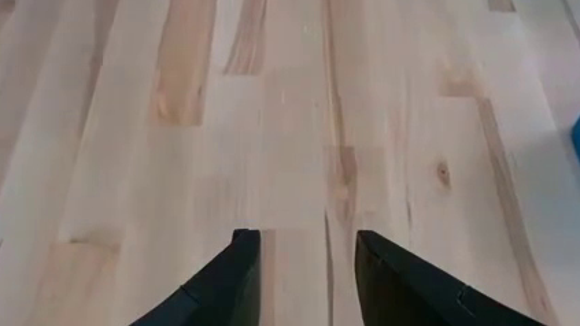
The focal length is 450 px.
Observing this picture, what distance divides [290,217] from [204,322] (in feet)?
0.764

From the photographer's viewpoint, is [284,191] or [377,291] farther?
[284,191]

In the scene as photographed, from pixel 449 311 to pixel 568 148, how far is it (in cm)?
32.1

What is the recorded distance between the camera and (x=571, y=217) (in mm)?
302

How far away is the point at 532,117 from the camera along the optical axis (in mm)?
344

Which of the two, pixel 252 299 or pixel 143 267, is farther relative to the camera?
pixel 143 267

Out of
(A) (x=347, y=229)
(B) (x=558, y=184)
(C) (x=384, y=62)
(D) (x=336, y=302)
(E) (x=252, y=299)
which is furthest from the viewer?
(C) (x=384, y=62)

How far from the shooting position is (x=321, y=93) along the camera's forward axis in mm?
348

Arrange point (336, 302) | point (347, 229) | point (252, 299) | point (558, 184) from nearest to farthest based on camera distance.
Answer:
point (252, 299)
point (336, 302)
point (347, 229)
point (558, 184)

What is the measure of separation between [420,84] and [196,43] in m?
0.184

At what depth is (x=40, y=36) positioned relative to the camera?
14.52 inches

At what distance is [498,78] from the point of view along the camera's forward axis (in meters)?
0.362

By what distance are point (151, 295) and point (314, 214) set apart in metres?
0.115

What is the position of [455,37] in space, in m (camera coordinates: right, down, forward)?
(0.140, -0.106, 0.383)

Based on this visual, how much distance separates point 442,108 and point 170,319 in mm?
318

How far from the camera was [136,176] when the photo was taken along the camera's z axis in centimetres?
30.6

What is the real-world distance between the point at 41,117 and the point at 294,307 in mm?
232

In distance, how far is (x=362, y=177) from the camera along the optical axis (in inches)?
12.29

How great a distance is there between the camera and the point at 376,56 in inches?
14.56

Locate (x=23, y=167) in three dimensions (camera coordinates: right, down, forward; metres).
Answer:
(-0.187, 0.003, 0.306)

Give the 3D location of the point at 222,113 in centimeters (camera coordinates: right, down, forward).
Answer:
(-5.1, -3.7, 33.6)

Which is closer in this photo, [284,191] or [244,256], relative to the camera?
[244,256]

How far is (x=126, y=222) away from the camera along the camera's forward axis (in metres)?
0.288
